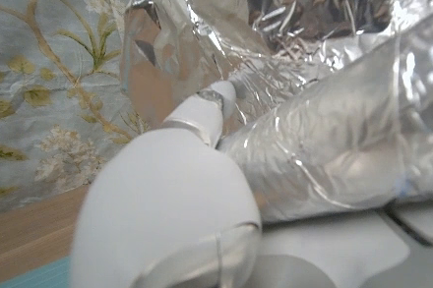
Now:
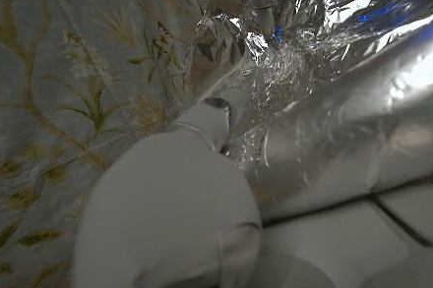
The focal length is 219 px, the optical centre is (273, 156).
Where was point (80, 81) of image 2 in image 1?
[91, 15]
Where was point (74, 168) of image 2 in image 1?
[59, 98]
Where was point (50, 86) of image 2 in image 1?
[58, 8]
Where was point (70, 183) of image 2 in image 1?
[51, 111]
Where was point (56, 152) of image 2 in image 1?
[45, 76]
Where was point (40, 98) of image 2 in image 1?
[44, 17]
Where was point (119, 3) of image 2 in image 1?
out of view
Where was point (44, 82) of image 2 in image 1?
[53, 2]
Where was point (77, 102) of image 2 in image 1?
[81, 34]
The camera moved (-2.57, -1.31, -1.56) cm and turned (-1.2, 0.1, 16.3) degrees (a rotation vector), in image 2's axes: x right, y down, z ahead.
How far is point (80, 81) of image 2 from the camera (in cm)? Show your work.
Same point in image 1: (91, 15)
Lens distortion: small, but non-square pixels can throw off triangulation
Depth ≈ 41.8 cm
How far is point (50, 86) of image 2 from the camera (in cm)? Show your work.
Same point in image 1: (58, 8)
Lens distortion: small, but non-square pixels can throw off triangulation
Depth ≈ 37.9 cm
